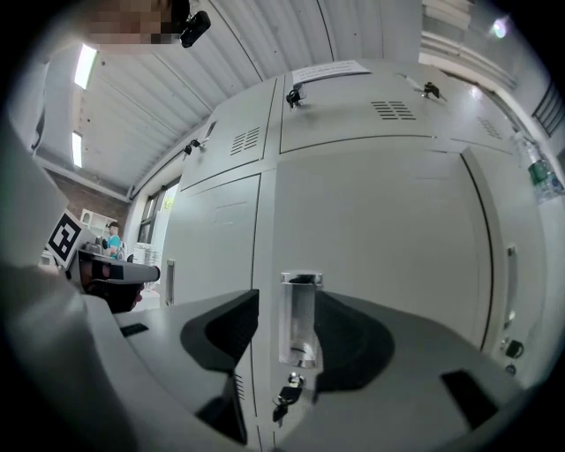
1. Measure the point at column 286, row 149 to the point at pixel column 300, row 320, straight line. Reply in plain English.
Between the point at column 286, row 149 and the point at pixel column 300, row 320, the distance is 0.235 metres.
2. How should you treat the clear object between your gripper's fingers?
Hold it gently but steadily, since it could crack or slip.
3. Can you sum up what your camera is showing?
My gripper is holding a small clear cylindrical object in front of pale metal cabinets with keys in their locks, in a room with a ribbed white ceiling.
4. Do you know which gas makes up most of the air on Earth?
Nitrogen.
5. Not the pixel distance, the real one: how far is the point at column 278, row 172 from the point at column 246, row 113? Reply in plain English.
The distance of the point at column 278, row 172 from the point at column 246, row 113 is about 0.262 metres.
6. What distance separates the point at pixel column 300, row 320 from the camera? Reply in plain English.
In camera coordinates, the point at pixel column 300, row 320 has a depth of 0.126 metres.
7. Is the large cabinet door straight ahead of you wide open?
No, it's closed.
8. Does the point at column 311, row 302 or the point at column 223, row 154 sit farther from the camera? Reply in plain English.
Seen from the camera, of the point at column 311, row 302 and the point at column 223, row 154 the further one is the point at column 223, row 154.
